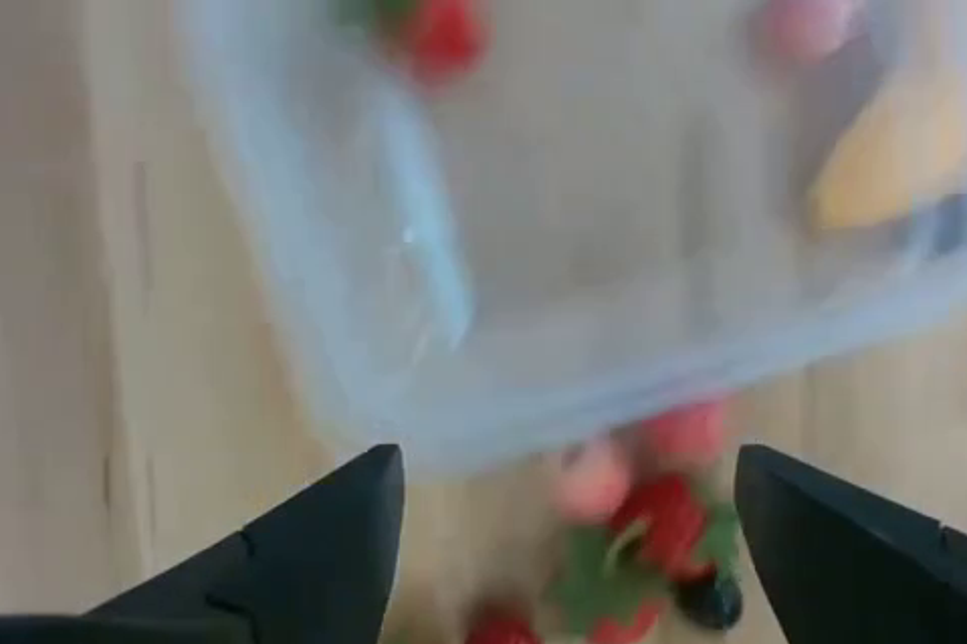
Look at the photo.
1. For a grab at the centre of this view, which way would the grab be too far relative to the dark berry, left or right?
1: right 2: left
2
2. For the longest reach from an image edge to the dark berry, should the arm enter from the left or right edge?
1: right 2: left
2
